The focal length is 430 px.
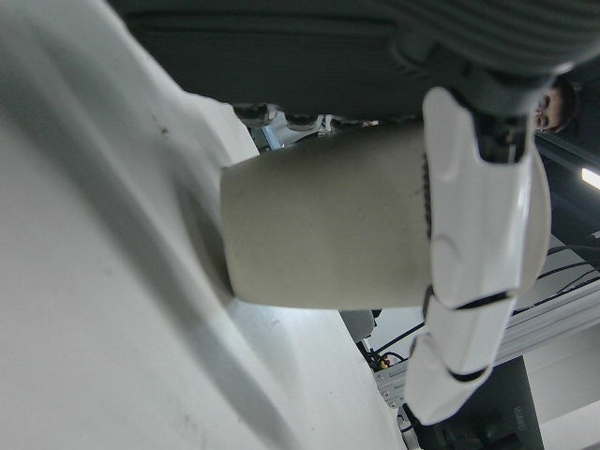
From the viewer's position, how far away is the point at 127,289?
9.7 cm

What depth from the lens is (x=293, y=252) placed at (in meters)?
0.132

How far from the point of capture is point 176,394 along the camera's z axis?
9.9 centimetres

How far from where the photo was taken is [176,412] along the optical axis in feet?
0.312

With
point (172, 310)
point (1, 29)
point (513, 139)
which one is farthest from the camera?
point (172, 310)

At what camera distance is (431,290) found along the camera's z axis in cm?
9.8

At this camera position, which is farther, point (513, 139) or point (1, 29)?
point (1, 29)

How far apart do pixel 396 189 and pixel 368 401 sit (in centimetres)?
43.7

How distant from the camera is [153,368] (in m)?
0.093

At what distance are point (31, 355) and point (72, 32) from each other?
0.105m

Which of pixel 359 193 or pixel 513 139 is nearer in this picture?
pixel 513 139

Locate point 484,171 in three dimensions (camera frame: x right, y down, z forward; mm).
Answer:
(31, -9, 75)

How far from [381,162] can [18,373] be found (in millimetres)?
95

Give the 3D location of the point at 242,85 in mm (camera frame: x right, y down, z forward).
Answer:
(-13, -29, 92)

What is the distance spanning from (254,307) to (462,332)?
11.8cm

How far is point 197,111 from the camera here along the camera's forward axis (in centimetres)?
26.0

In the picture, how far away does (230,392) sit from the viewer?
127mm

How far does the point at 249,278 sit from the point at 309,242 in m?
0.028

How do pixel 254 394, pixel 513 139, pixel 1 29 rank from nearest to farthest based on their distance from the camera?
1. pixel 513 139
2. pixel 1 29
3. pixel 254 394

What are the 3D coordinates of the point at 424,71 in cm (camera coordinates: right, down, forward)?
(2.2, -2.7, 7.9)

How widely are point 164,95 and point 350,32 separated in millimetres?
148

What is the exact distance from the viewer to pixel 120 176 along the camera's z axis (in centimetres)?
11.9
